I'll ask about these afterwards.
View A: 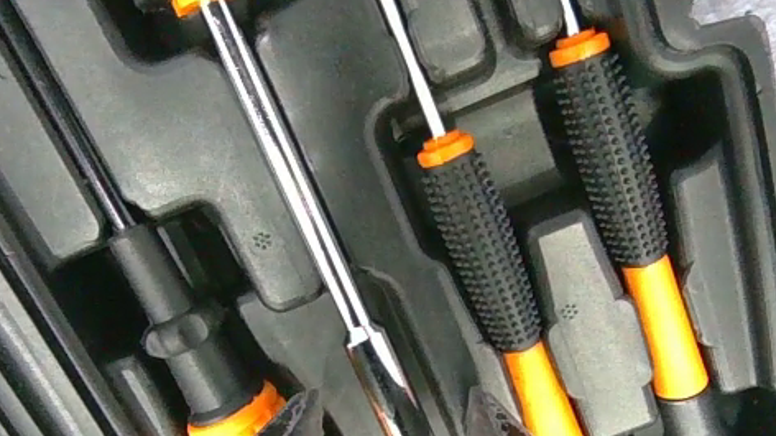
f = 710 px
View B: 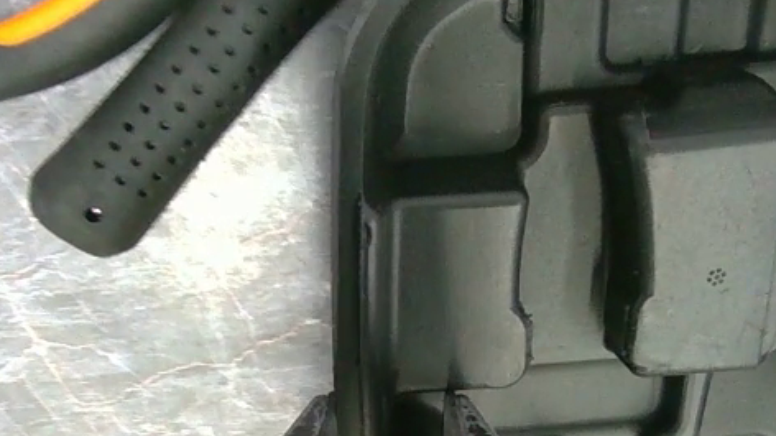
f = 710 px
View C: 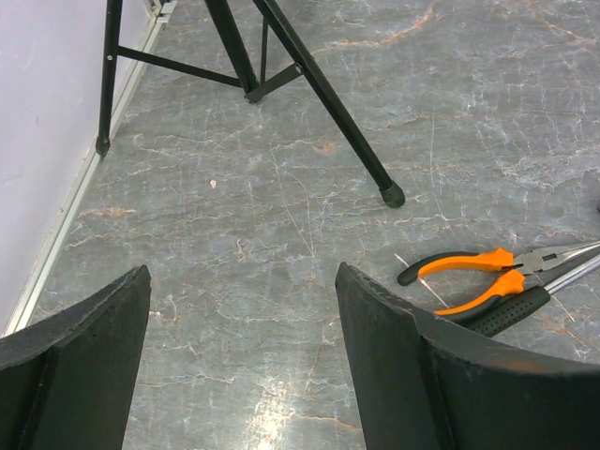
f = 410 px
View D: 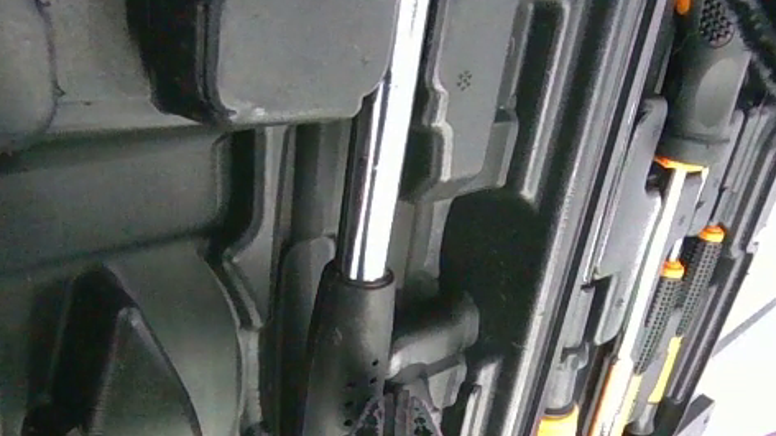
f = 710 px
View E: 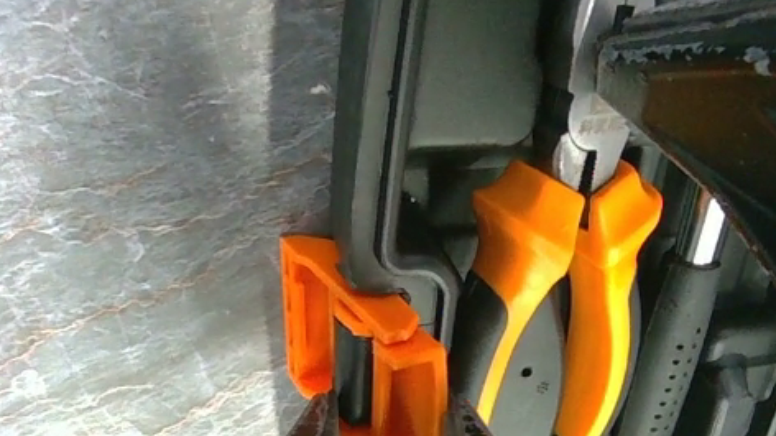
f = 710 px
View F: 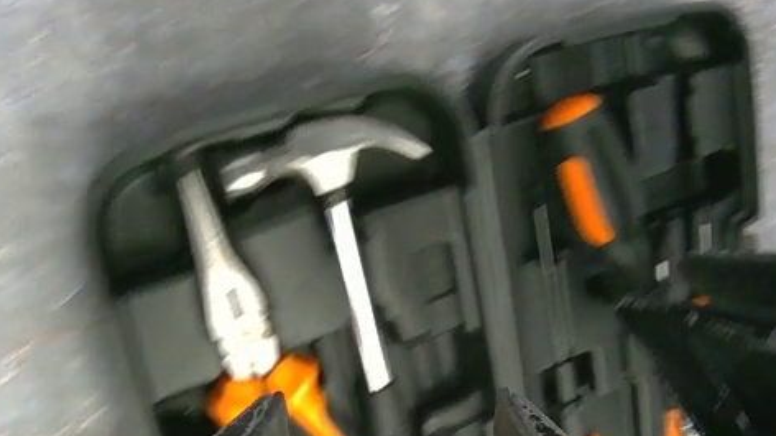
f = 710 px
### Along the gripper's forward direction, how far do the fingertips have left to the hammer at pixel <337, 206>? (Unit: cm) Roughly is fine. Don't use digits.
eleven centimetres

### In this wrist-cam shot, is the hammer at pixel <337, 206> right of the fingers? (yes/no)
no

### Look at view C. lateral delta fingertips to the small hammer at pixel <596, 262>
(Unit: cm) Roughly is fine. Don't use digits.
twenty-eight centimetres right

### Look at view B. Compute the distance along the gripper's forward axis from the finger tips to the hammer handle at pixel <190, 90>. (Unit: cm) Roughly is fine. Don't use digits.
three centimetres

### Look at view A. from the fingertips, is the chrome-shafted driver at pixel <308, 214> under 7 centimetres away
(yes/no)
yes

